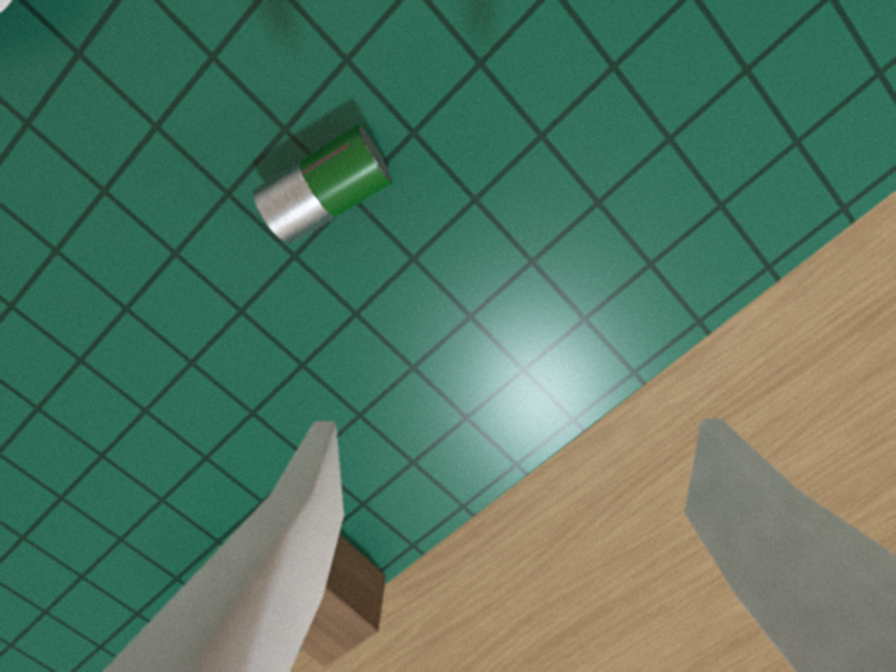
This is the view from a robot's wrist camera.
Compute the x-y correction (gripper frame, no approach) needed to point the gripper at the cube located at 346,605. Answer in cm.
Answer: left by 6.1 cm; down by 16.4 cm
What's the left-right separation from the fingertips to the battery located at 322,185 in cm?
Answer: left by 6.0 cm
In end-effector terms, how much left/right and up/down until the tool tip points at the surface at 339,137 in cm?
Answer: left by 5.3 cm; up by 5.2 cm
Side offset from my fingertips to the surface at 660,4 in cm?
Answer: right by 7.1 cm
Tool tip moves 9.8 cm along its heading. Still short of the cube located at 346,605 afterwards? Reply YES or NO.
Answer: YES
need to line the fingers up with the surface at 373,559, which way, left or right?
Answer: left
